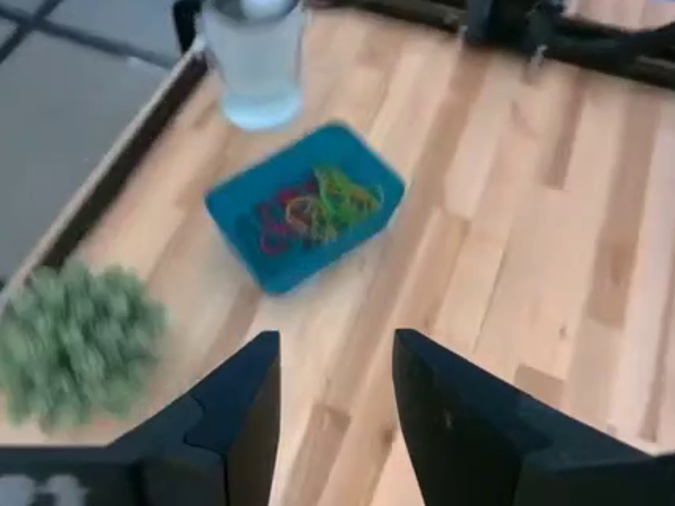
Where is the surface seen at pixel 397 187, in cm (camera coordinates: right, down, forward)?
(6.2, -6.9, 55.0)

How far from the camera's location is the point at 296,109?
670mm

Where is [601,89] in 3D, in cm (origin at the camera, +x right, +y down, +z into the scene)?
(35.0, -21.8, 71.6)

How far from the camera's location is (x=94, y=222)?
58.6 centimetres

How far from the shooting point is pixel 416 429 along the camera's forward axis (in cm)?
9.7

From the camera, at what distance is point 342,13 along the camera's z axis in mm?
775

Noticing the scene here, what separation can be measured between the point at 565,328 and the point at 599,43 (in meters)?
0.416

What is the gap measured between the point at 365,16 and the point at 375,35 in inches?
1.68

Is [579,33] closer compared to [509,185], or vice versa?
[509,185]

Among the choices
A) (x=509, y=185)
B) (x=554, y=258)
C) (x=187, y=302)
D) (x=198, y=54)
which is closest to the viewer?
(x=187, y=302)

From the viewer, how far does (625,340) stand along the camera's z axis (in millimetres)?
544

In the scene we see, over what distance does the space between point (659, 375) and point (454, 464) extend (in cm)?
54.8

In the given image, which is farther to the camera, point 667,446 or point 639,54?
point 639,54

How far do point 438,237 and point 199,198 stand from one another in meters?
0.285

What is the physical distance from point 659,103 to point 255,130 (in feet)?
1.741

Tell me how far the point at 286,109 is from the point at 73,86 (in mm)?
1560

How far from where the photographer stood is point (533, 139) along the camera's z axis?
2.197ft

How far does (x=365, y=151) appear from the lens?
575 mm

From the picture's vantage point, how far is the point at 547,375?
20.59 inches

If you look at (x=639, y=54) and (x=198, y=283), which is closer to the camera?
(x=198, y=283)

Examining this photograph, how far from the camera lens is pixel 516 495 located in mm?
62

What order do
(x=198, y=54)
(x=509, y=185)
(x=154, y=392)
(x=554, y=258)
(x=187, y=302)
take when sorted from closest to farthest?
(x=154, y=392) < (x=187, y=302) < (x=554, y=258) < (x=509, y=185) < (x=198, y=54)

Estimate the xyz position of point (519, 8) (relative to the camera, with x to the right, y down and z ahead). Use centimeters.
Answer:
(23.9, -32.5, 70.6)
